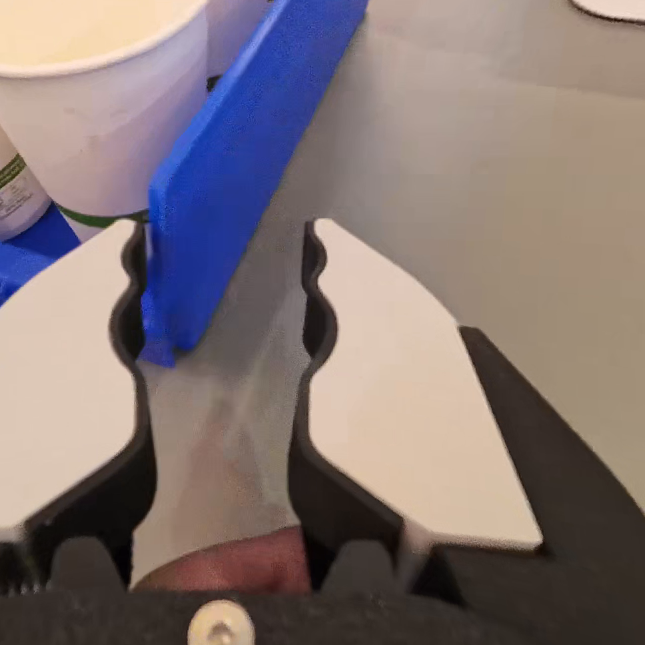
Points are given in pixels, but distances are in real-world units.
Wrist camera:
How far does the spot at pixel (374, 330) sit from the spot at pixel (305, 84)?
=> 0.172 m.
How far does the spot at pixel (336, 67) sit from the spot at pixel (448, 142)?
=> 0.079 m.
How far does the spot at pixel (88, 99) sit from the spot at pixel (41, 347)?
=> 0.090 m.
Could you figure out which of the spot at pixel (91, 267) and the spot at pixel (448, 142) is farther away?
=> The spot at pixel (448, 142).
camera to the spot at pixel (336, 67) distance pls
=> 0.294 m.
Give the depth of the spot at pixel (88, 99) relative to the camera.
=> 0.137 m.
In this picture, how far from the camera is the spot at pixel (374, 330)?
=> 0.095 m.
